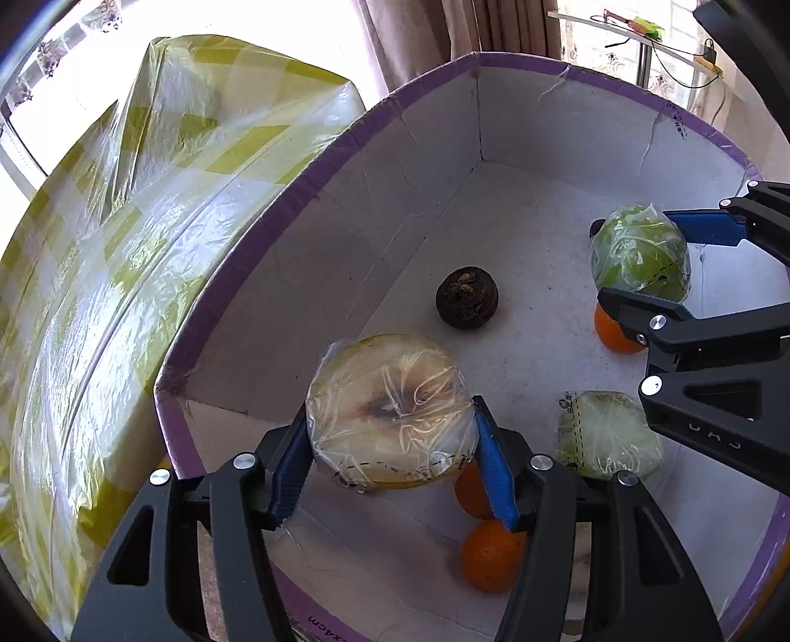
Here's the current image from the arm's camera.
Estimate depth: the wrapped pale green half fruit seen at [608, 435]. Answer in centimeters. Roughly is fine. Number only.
11
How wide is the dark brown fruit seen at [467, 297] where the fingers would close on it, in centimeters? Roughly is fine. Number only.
4
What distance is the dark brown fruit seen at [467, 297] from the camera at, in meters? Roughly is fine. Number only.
0.18
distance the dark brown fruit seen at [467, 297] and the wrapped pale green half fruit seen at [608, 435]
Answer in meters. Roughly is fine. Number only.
0.11
